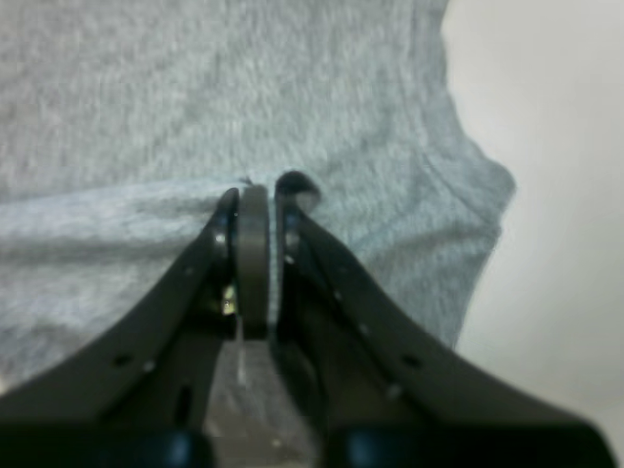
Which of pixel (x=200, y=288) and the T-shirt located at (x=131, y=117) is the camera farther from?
The T-shirt located at (x=131, y=117).
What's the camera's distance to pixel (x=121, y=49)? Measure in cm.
17.8 centimeters.
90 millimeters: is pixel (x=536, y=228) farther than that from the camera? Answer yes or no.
Yes.
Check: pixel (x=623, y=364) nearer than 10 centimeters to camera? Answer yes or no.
No.
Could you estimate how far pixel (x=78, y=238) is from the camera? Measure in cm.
16.4 centimeters.
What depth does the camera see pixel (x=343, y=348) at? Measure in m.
0.071 meters.
